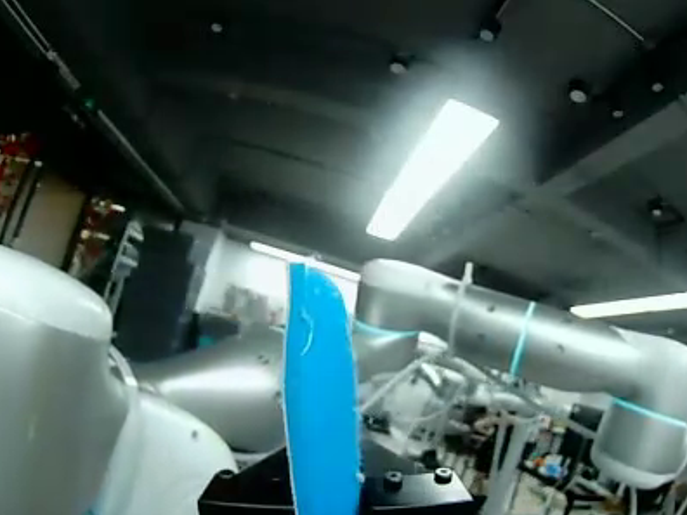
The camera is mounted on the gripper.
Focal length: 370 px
Q1. Please compute the straight-line distance between the spot at (320, 226) and the spot at (157, 205). In meters, please.
A1. 2.19

Q2. What's the camera's distance to the spot at (320, 226)? In meters, please.
A2. 4.68

Q3. the depth at the spot at (200, 120)? In meters, please.
A3. 3.23

Q4. Which one's nearer, the spot at (510, 71) or the spot at (130, 316)?
A4. spot at (130, 316)

Q5. How far is the spot at (498, 172) to the spot at (510, 71)? In meters, please.
A5. 1.03

